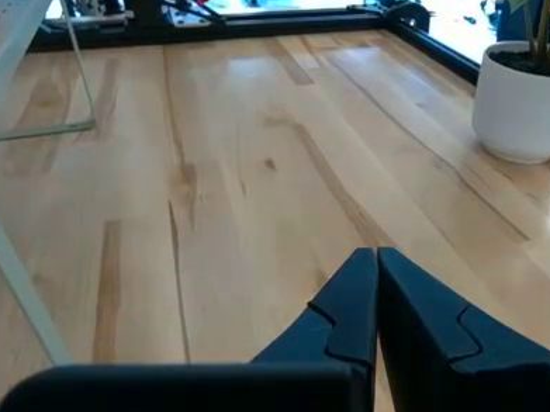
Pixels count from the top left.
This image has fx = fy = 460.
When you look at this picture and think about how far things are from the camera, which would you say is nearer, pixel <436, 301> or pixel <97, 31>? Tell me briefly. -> Pixel <436, 301>, I think.
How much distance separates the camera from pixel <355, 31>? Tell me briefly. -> Somewhere near 71.8 centimeters.
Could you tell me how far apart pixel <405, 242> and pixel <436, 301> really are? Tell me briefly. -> Around 23.5 centimeters, point to point.
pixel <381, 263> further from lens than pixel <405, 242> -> Nope
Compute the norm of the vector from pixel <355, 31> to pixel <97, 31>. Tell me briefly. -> Roughly 37.7 centimeters in a straight line.
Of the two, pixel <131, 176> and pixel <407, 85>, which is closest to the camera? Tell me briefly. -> Should be pixel <131, 176>.
